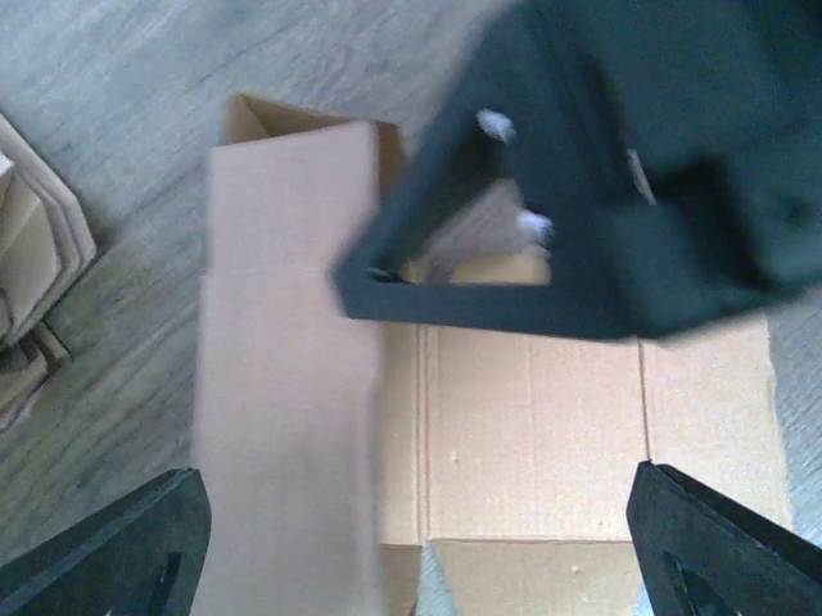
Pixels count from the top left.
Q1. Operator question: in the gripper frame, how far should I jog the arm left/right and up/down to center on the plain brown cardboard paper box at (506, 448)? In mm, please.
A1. right by 42 mm, down by 85 mm

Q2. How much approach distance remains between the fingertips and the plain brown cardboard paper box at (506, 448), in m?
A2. 0.115 m

